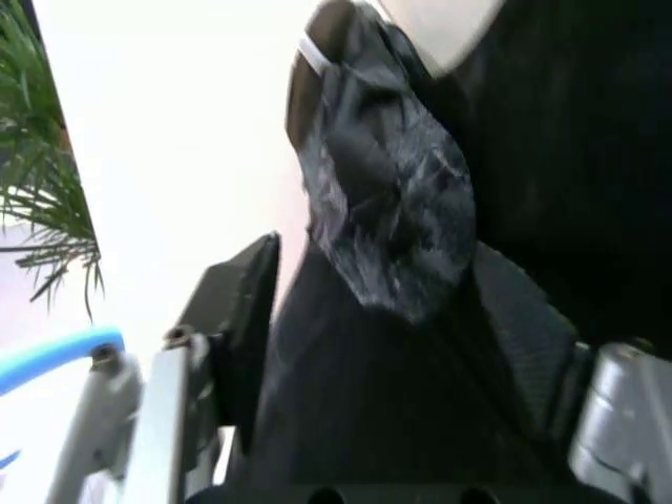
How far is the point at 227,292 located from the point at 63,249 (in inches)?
62.61

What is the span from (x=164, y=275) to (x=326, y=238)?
0.347m

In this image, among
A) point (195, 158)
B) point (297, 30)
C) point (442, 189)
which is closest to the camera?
point (442, 189)

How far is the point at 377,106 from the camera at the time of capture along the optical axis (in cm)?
12.6

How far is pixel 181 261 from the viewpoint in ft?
1.237

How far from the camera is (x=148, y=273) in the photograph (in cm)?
45.3

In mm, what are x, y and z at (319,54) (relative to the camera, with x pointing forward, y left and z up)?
(138, 4, 61)

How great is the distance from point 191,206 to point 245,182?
101 millimetres

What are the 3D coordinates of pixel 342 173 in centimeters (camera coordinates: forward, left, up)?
(12.8, -0.4, 2.3)

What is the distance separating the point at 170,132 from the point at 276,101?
0.593 feet

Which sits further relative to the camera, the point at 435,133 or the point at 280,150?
the point at 280,150

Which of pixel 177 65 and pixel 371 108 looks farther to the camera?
pixel 177 65

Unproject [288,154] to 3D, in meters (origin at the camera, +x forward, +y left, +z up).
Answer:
(0.236, 0.029, 0.052)

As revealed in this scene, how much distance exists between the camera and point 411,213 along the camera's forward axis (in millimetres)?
118

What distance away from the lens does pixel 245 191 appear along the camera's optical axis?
0.905 ft

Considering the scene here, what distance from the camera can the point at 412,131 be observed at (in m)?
0.121

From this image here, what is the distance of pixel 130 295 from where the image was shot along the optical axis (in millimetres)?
518

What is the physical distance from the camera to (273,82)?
0.775 ft

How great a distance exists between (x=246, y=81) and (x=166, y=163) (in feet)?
0.549

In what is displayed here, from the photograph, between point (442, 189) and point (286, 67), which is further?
point (286, 67)

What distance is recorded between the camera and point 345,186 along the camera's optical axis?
0.416ft

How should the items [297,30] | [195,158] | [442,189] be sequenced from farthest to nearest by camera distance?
1. [195,158]
2. [297,30]
3. [442,189]

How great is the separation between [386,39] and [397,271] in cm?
7.1
